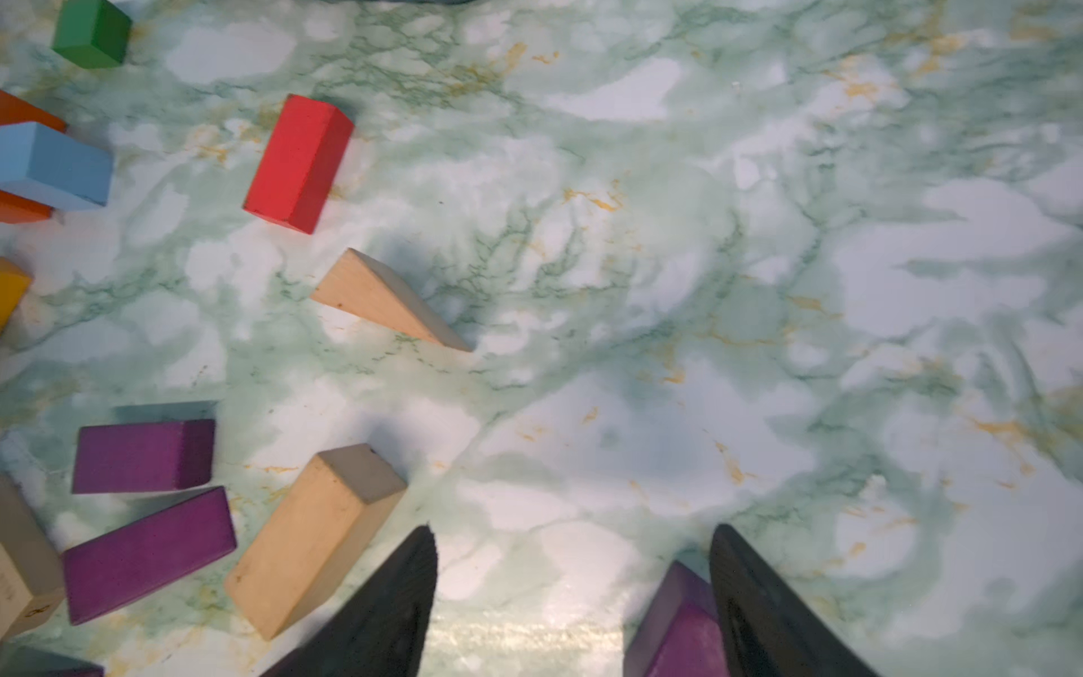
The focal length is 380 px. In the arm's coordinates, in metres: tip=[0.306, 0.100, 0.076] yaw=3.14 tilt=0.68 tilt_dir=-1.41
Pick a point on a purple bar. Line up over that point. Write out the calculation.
Purple bar: pixel (674, 647)
Where the gripper would land: (584, 494)
Error right in the picture ≈ 0.031 m
Error up in the picture ≈ -0.038 m
Picture right, in the arm's axes = (cos(yaw), sin(yaw)) = (cos(3.14), sin(3.14)) = (-1.000, 0.002)
Picture up, in the arm's axes = (-sin(yaw), cos(yaw)) = (-0.002, -1.000)
Move = error right × picture right + error up × picture up = 0.031 × (-1.000, 0.002) + (-0.038) × (-0.002, -1.000) = (-0.031, 0.038) m
Target = tip + move = (0.306, 0.100) + (-0.031, 0.038) = (0.275, 0.138) m
Distance to move = √((-0.031)² + 0.038²) = 0.049 m
Lined up before moving (within 0.02 m)? 0.049 ≥ 0.02, so no
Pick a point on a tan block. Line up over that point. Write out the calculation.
Tan block: pixel (347, 489)
Where the gripper would land: (584, 494)
Error right in the picture ≈ -0.086 m
Error up in the picture ≈ 0.004 m
Picture right, in the arm's axes = (cos(yaw), sin(yaw)) = (cos(3.14), sin(3.14)) = (-1.000, 0.002)
Picture up, in the arm's axes = (-sin(yaw), cos(yaw)) = (-0.002, -1.000)
Move = error right × picture right + error up × picture up = -0.086 × (-1.000, 0.002) + 0.004 × (-0.002, -1.000) = (0.086, -0.004) m
Target = tip + move = (0.306, 0.100) + (0.086, -0.004) = (0.392, 0.096) m
Distance to move = √(0.086² + (-0.004)²) = 0.086 m
Lined up before moving (within 0.02 m)? 0.086 ≥ 0.02, so no
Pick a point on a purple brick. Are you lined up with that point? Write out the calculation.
Purple brick: pixel (133, 560)
Where the gripper would land: (584, 494)
Error right in the picture ≈ -0.195 m
Error up in the picture ≈ -0.028 m
Picture right, in the arm's axes = (cos(yaw), sin(yaw)) = (cos(3.14), sin(3.14)) = (-1.000, 0.002)
Picture up, in the arm's axes = (-sin(yaw), cos(yaw)) = (-0.002, -1.000)
Move = error right × picture right + error up × picture up = -0.195 × (-1.000, 0.002) + (-0.028) × (-0.002, -1.000) = (0.195, 0.028) m
Target = tip + move = (0.306, 0.100) + (0.195, 0.028) = (0.501, 0.128) m
Distance to move = √(0.195² + 0.028²) = 0.197 m
Lined up (within 0.02 m)? 0.197 ≥ 0.02, so no
